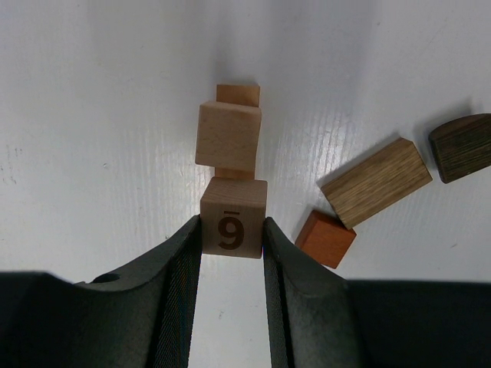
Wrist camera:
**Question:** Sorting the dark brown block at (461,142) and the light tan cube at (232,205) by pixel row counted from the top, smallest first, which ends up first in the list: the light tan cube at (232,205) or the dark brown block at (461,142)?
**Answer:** the dark brown block

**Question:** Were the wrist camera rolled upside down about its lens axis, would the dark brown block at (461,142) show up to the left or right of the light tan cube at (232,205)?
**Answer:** left

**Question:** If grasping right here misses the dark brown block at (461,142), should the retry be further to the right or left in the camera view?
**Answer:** right

